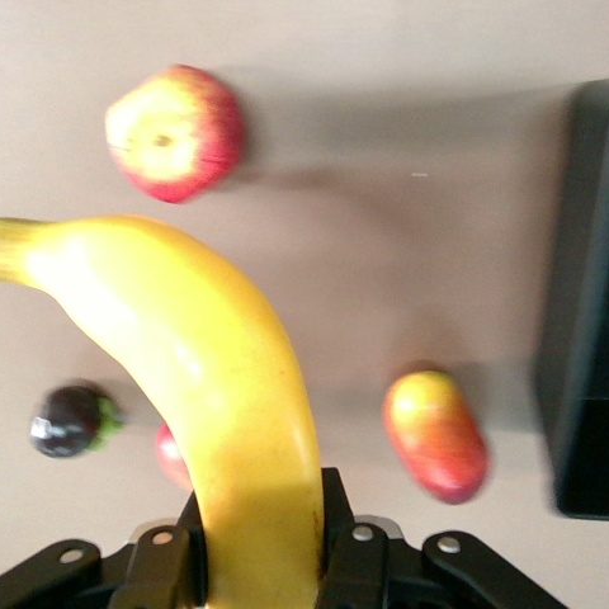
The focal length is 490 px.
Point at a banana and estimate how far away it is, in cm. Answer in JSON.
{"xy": [193, 330], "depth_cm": 11.2}
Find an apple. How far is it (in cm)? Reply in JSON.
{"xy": [176, 130], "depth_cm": 26.0}
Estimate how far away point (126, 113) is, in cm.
26.2
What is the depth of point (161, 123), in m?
0.260
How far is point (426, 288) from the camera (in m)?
0.342
